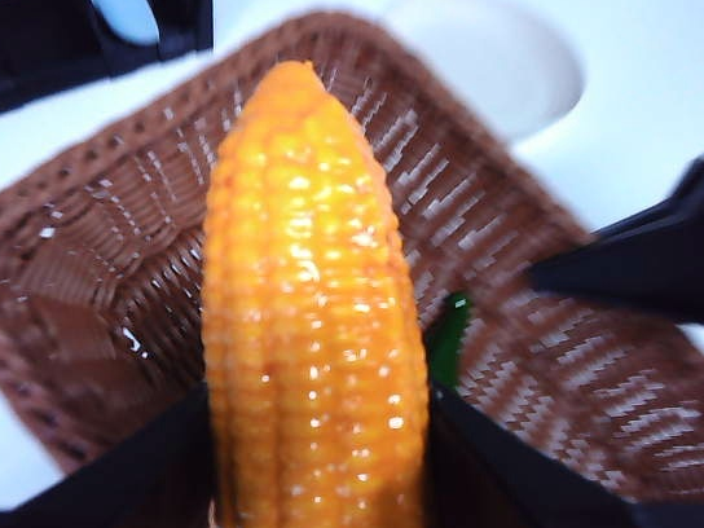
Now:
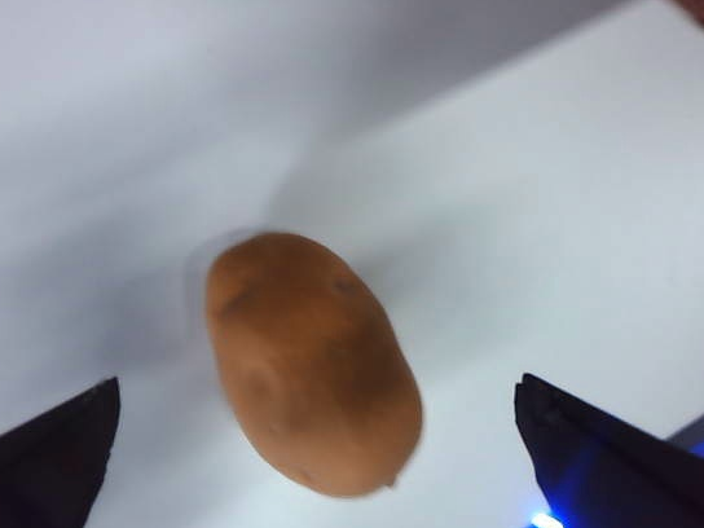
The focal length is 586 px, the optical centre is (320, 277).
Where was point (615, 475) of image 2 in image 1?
on the gripper
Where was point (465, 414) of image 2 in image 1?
out of view
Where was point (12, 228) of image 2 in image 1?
out of view
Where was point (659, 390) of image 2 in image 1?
out of view
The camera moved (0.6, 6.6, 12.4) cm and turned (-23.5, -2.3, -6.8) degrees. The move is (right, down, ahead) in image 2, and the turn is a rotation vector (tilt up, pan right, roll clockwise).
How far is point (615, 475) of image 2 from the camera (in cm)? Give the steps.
In image 1: it moves with the camera, so can't triangulate
Estimated depth ≈ 9.2 cm
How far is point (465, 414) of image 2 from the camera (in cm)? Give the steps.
In image 1: out of view, so can't triangulate
Estimated depth ≈ 23.9 cm
